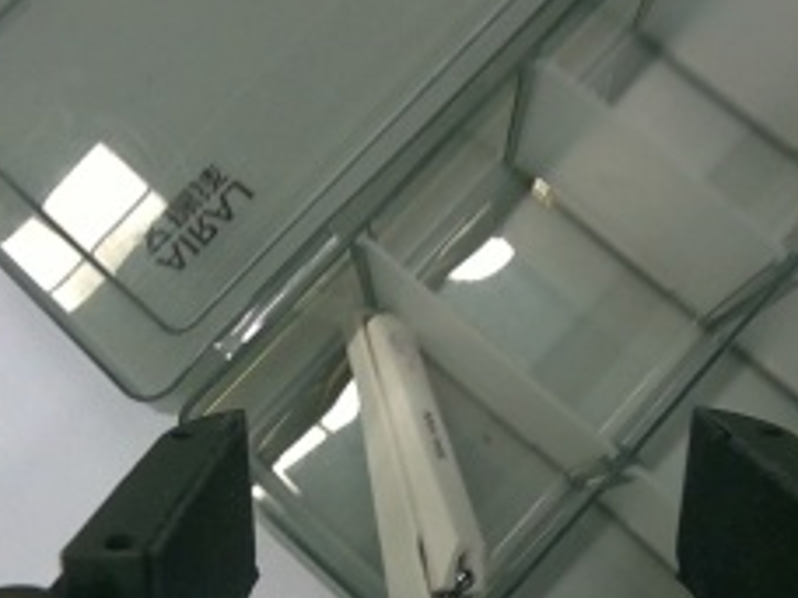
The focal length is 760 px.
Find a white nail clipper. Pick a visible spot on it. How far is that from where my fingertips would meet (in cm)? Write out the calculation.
Where the fingertips would meet: at (474, 460), depth ≈ 11.4 cm
White nail clipper: at (432, 543), depth ≈ 13.8 cm
Ahead = object depth - fingertip depth = 13.8 - 11.4 = 2.4 cm
Right of the fingertips ≈ -0.6 cm
Down from the fingertips ≈ 1.7 cm
Distance = √(ahead² + right² + down²) = √(2.4² + (-0.6)² + 1.7²) = 3.0 cm
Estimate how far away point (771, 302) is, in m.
0.149
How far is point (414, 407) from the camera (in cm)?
15.1
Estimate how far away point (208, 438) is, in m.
0.093
